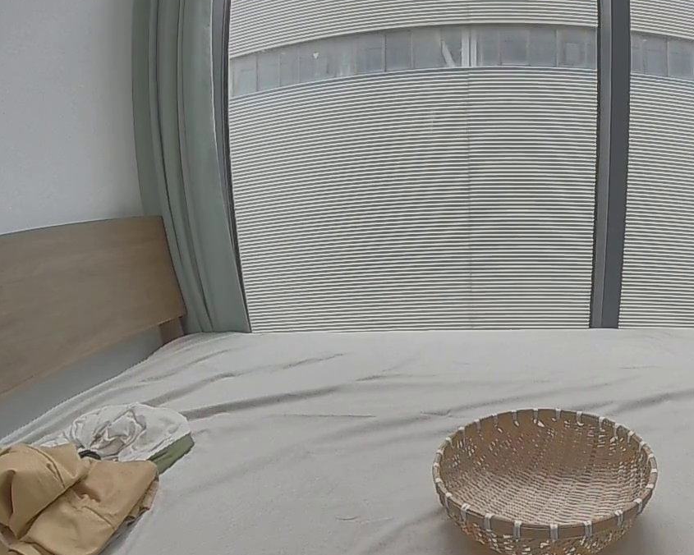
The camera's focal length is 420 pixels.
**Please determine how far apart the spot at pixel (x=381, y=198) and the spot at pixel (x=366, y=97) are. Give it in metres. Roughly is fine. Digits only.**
0.4

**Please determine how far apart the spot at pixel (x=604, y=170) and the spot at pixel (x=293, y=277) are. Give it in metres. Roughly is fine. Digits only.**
1.2

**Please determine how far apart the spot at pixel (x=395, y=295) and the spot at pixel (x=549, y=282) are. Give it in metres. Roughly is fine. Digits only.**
0.6

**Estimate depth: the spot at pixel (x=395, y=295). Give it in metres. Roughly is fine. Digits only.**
1.6

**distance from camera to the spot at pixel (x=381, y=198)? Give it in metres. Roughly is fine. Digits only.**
1.6

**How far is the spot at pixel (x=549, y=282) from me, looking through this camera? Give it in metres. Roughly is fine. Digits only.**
1.4

